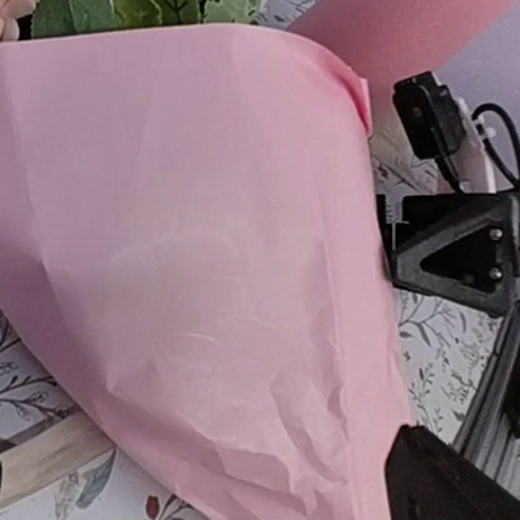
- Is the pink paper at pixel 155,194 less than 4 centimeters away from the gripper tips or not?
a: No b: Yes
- a
